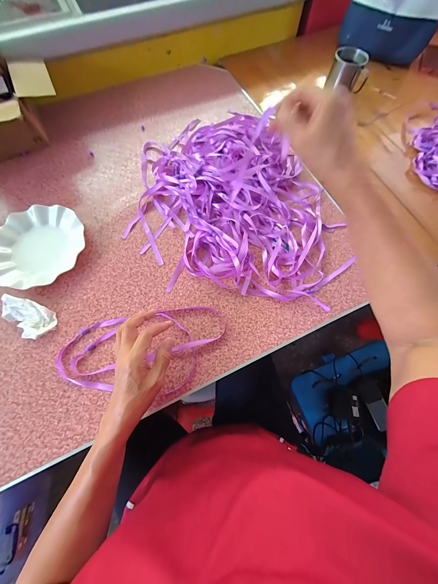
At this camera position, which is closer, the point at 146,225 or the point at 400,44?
the point at 146,225

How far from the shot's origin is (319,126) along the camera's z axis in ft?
0.843

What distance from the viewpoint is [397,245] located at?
25.9cm

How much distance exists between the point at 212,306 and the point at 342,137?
1.017 feet

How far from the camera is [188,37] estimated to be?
0.627 m

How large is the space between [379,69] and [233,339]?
964 millimetres

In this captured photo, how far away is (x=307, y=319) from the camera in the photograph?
430 millimetres

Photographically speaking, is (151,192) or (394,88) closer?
(151,192)

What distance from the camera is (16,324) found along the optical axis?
418mm

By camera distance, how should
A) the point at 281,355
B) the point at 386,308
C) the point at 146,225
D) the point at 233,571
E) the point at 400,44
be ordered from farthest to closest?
the point at 281,355, the point at 400,44, the point at 146,225, the point at 386,308, the point at 233,571

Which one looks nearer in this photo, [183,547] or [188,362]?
[183,547]

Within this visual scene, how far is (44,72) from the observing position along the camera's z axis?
50.1 cm

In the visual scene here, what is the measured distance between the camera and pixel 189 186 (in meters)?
0.500

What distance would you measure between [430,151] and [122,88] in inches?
31.96

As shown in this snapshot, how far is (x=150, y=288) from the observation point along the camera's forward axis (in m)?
0.449

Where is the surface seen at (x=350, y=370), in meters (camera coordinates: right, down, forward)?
(0.411, 0.243, 0.712)

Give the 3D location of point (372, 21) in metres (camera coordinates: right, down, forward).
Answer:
(0.429, -0.753, 0.638)

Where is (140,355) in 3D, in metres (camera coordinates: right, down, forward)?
(-0.109, 0.087, 0.317)

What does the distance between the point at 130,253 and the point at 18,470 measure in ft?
1.287

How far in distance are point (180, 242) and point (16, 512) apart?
1.019 meters

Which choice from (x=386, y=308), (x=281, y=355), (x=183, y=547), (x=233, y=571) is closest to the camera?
(x=233, y=571)

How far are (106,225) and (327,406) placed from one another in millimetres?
769

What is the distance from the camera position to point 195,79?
26.09 inches
